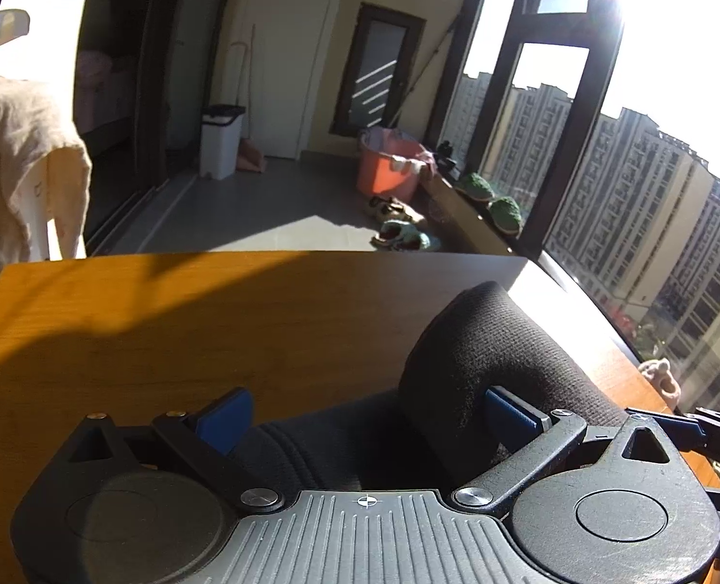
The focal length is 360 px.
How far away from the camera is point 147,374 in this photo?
184 mm

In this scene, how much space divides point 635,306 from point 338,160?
2042mm

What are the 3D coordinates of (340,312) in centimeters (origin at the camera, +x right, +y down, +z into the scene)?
(-1.5, 1.6, 27.4)

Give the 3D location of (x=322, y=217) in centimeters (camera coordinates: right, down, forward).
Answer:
(-17.6, -35.0, 168.9)

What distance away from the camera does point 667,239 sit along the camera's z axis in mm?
823

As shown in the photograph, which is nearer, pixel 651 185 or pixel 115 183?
pixel 651 185

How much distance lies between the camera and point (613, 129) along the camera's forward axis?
38.18 inches

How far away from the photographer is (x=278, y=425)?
171mm

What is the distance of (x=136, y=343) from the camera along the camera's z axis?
199 millimetres

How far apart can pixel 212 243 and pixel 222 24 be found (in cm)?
158.7

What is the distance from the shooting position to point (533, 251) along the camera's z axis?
131.8 centimetres

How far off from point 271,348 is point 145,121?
5.063ft

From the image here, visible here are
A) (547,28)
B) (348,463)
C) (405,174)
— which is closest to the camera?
(348,463)

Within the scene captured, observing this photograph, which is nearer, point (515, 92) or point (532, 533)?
point (532, 533)

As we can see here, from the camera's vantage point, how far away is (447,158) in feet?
6.92

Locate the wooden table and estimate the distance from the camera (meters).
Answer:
(170, 333), 0.215 meters

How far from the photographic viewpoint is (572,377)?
139 millimetres

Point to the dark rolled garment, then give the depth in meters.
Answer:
[491,352], 0.150 meters

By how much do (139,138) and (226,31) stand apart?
1.08 metres
